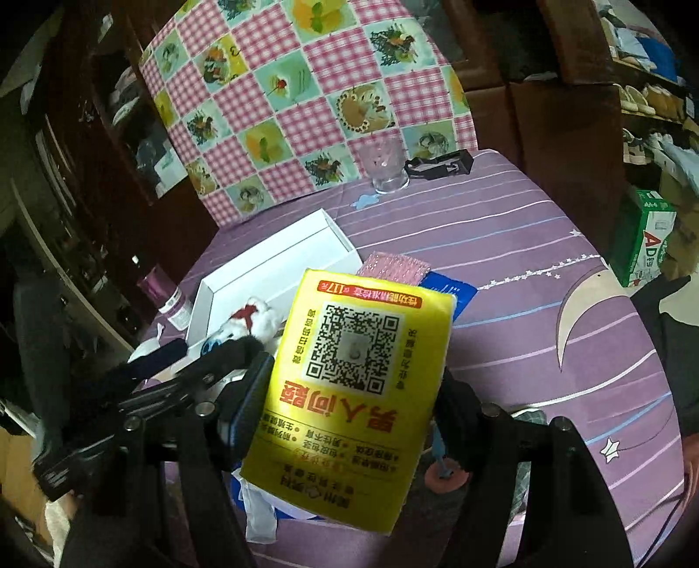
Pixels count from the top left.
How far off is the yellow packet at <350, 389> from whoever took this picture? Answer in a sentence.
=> The picture puts the yellow packet at <350, 389> at a depth of 93 mm.
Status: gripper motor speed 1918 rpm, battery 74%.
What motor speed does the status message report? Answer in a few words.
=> 1918 rpm
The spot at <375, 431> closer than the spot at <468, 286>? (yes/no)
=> Yes.
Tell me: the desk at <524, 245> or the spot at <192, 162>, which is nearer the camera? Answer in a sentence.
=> Of the desk at <524, 245> and the spot at <192, 162>, the one in front from the camera's view is the desk at <524, 245>.
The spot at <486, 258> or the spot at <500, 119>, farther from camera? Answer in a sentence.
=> From the camera's viewpoint, the farther of the spot at <486, 258> and the spot at <500, 119> is the spot at <500, 119>.
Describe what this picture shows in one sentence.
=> A black gripper holds a yellow packet with a QR code above a cluttered table with a purple striped cover, with a white box, a glass and a colorful patchwork-patterned panel behind it.
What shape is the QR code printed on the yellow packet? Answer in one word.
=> Square
